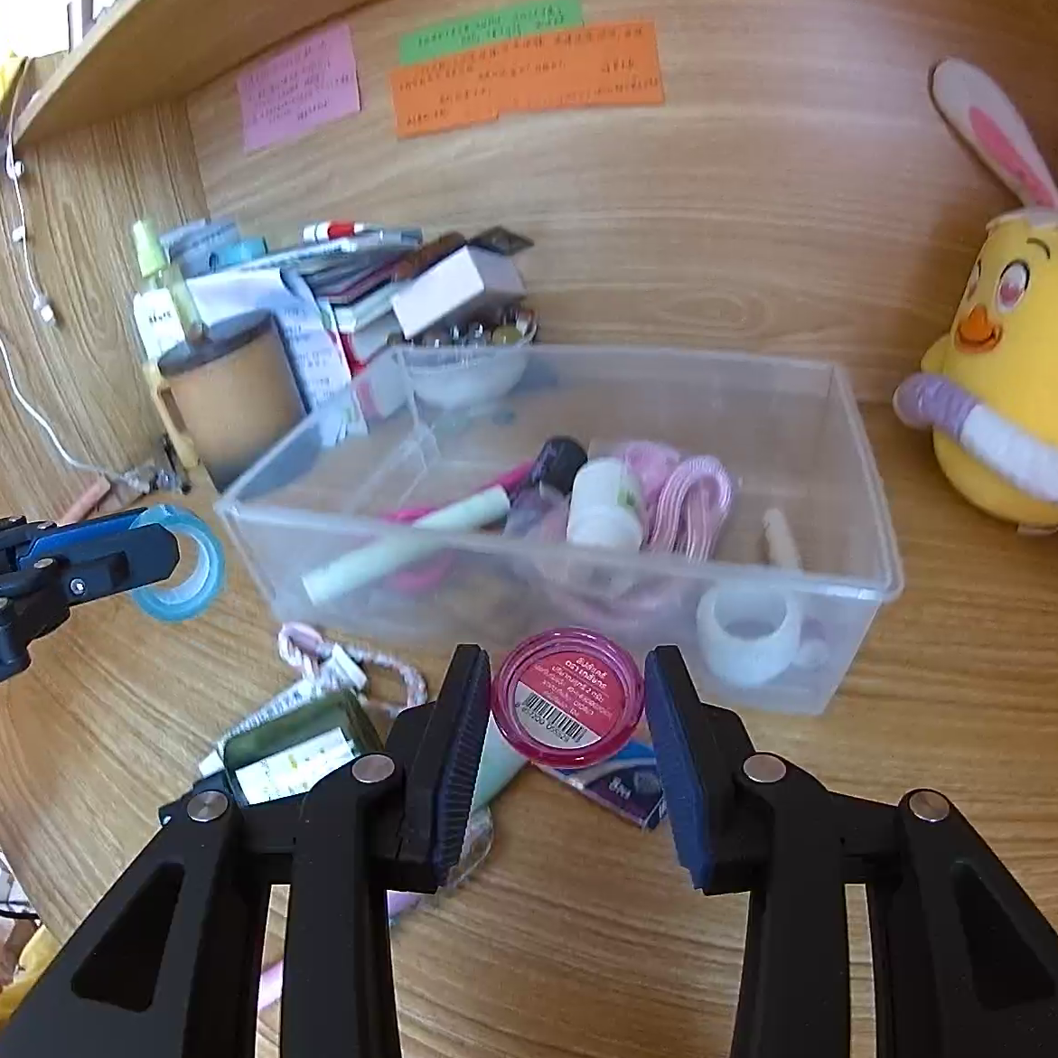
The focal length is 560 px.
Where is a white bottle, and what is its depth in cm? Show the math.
Pixel: (605, 501)
Endpoints: (570, 500), (643, 506)
Apparent size = √((643 − 570)² + (506 − 500)²) = 73 px
Physical size ≈ 2.8 cm
Distance = focal length × physical size / apparent size = 560 × 2.8 / 73 = 21.5 cm
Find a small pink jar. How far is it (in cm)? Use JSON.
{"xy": [569, 696], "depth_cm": 12.5}
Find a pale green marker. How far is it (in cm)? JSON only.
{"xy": [402, 547], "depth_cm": 18.5}
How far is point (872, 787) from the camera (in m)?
0.160
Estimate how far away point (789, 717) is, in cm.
19.1
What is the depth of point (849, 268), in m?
0.312
